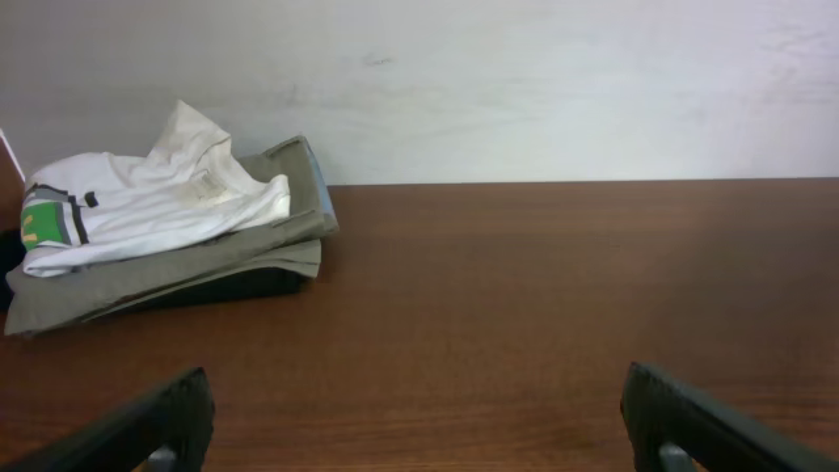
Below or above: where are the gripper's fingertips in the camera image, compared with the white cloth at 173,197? In the camera image, the gripper's fingertips are below the white cloth at 173,197.
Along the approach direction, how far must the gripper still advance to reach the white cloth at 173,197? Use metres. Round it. About 0.35 m along the axis.
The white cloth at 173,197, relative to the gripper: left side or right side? Easy: left.
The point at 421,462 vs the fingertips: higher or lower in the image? In the image, the point at 421,462 appears lower than the fingertips.
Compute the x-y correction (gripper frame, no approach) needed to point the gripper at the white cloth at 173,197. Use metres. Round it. You'd move 0.26 m left and 0.09 m down.
